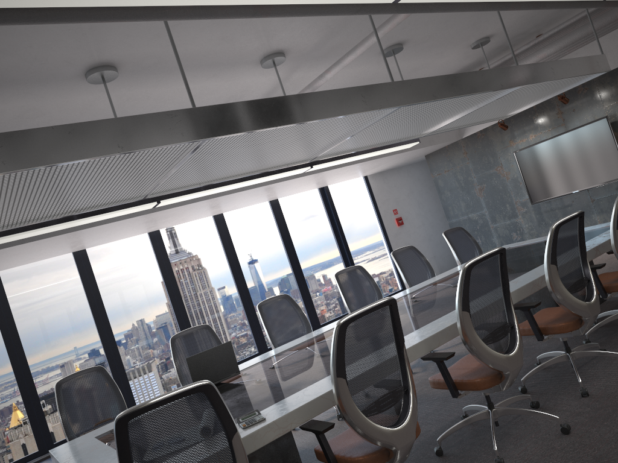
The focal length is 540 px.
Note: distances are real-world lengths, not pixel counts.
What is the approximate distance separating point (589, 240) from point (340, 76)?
3302mm

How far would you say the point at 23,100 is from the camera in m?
4.24

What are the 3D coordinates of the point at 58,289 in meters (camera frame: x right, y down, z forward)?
(-3.56, 0.82, 7.60)

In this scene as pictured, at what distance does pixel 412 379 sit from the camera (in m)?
2.78

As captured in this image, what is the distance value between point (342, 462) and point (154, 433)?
1030 millimetres

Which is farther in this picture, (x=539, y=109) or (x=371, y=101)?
(x=539, y=109)

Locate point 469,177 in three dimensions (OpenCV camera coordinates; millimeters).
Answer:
(3008, -1010, 10009)

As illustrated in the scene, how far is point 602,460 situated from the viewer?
8.99ft

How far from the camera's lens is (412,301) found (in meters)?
4.91

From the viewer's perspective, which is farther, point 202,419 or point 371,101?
point 371,101

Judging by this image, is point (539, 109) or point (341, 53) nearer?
point (341, 53)

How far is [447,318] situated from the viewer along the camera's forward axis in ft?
12.1

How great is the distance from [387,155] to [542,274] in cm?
501

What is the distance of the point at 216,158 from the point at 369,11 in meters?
1.40

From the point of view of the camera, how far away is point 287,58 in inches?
207

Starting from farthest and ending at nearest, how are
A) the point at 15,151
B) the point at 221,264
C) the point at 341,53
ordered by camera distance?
1. the point at 221,264
2. the point at 341,53
3. the point at 15,151

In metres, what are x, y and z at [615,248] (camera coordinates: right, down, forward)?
(2.39, 0.13, 4.17)

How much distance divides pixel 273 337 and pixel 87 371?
167 centimetres

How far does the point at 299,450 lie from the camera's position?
169 inches

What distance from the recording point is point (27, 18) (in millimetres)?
2243

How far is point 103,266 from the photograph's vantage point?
26.2ft

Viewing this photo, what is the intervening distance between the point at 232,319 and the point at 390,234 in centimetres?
389

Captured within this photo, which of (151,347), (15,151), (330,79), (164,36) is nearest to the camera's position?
(15,151)
